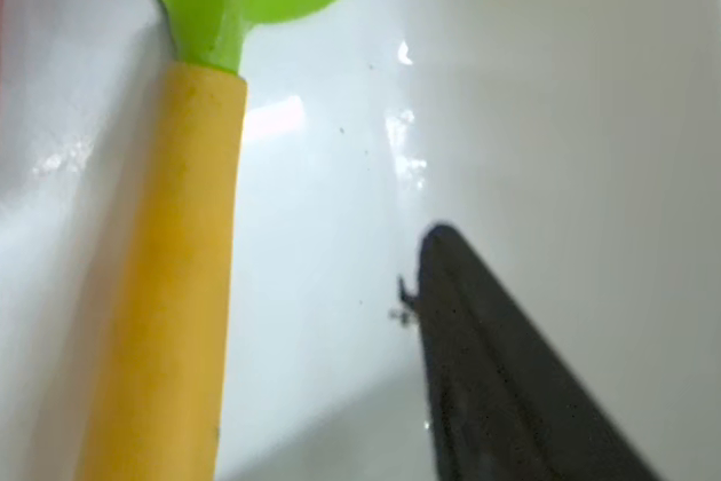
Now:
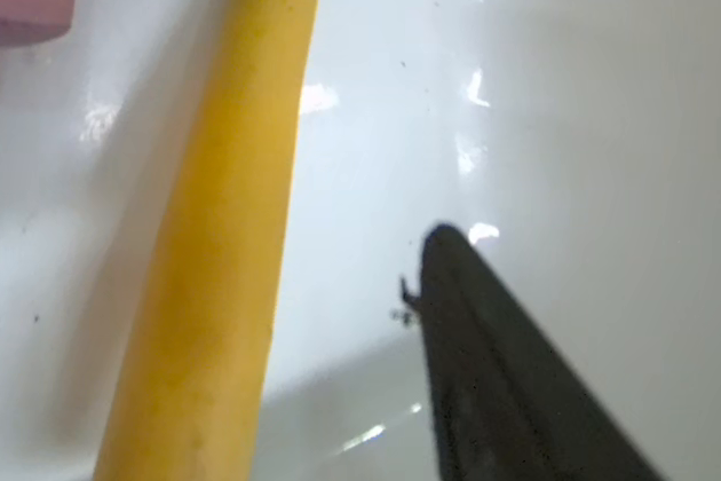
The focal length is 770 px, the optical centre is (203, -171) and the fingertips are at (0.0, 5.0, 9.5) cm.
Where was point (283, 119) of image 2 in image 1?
[218, 221]
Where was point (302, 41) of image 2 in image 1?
[233, 136]
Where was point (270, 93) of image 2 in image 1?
[204, 194]
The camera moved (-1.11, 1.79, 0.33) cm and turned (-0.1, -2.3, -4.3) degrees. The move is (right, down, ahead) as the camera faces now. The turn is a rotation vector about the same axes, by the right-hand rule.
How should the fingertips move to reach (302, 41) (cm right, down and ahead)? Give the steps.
In image 1: (233, 136)
Lens distortion: small, but non-square pixels can throw off triangulation
Depth ≈ 14.8 cm
Right of the camera ≈ 1.9 cm
Down from the camera ≈ 3.8 cm
From the fingertips = (right, down, depth) - fingertips = (1.9, 3.8, 14.8) - (0.0, 5.0, 9.5) = (1.9, -1.2, 5.3) cm
Would closing now pinch that exact spot? no
